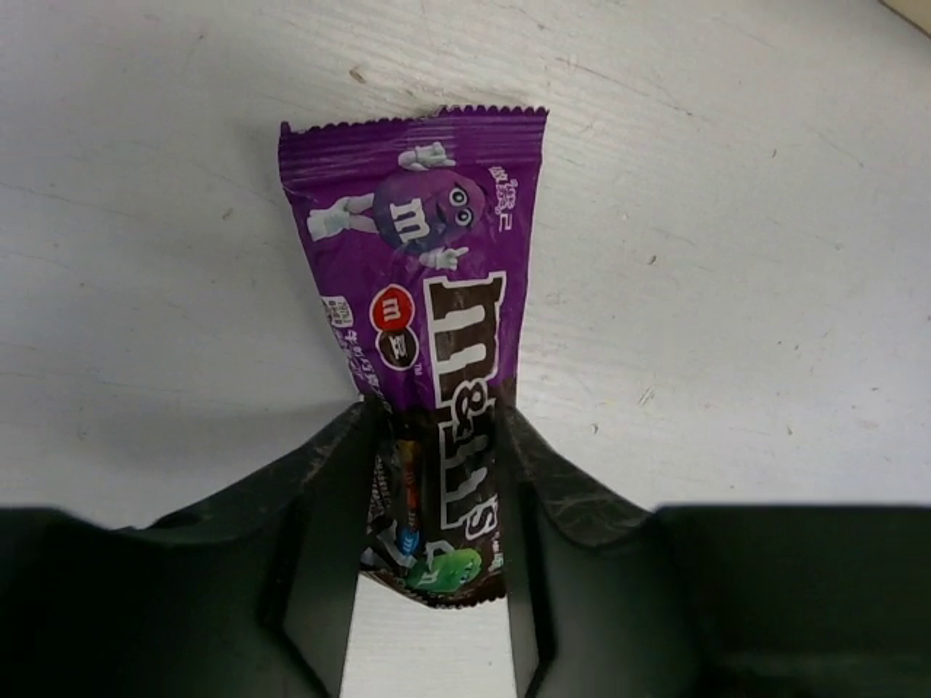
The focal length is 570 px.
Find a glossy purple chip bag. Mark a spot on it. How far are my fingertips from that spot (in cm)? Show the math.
Where the fingertips would meet: pixel (434, 418), depth ≈ 14.9 cm
Glossy purple chip bag: pixel (415, 207), depth ≈ 12.5 cm
Forward = object depth - fingertip depth = 12.5 - 14.9 = -2.4 cm
Right of the fingertips ≈ -0.3 cm
Down from the fingertips ≈ -4.9 cm
Total distance = sqrt(forward^2 + right^2 + down^2) = sqrt((-2.4)^2 + (-0.3)^2 + (-4.9)^2) = 5.5 cm
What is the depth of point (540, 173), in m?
0.15
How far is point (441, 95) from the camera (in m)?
0.13
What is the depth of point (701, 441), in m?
0.20
